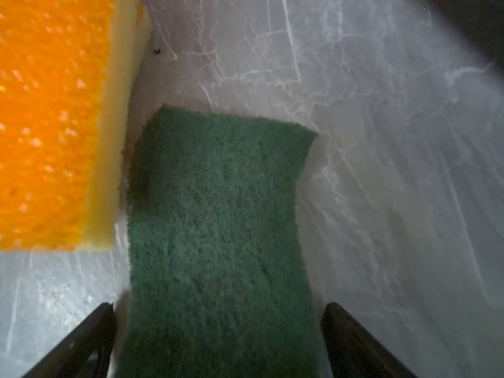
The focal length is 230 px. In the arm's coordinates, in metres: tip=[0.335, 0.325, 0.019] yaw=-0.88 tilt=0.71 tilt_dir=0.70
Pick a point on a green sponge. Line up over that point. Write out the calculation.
Green sponge: at (249, 355)
Going straight down, the gripper lands at: (220, 315)
Gap right in the image ≈ 0.009 m
Gap up in the image ≈ -0.008 m
Image right, in the arm's axes = (cos(yaw), sin(yaw)) = (cos(-0.88), sin(-0.88)) = (0.637, -0.771)
Image up, in the arm's axes = (-sin(yaw), cos(yaw)) = (0.771, 0.637)
Move = gap right · image right + gap up · image up = 0.009 · (0.637, -0.771) + (-0.008) · (0.771, 0.637) = (0.000, -0.012) m
Goal = tip + move = (0.335, 0.325) + (0.000, -0.012) = (0.335, 0.313) m
Distance to move = √(0.000² + (-0.012)²) = 0.012 m
Lined up to begin with (within 0.02 m)? 0.012 < 0.02, so yes
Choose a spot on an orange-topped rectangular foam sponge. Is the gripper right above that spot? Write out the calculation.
Orange-topped rectangular foam sponge: at (19, 64)
Going straight down, the gripper lands at: (220, 315)
Gap right in the image ≈ -0.046 m
Gap up in the image ≈ 0.064 m
Image right, in the arm's axes = (cos(yaw), sin(yaw)) = (cos(-0.88), sin(-0.88)) = (0.637, -0.771)
Image up, in the arm's axes = (-sin(yaw), cos(yaw)) = (0.771, 0.637)
Move = gap right · image right + gap up · image up = -0.046 · (0.637, -0.771) + 0.064 · (0.771, 0.637) = (0.020, 0.076) m
Goal = tip + move = (0.335, 0.325) + (0.020, 0.076) = (0.355, 0.401) m
Distance to move = √(0.020² + 0.076²) = 0.079 m
Lined up (within 0.02 m)? 0.079 ≥ 0.02, so no
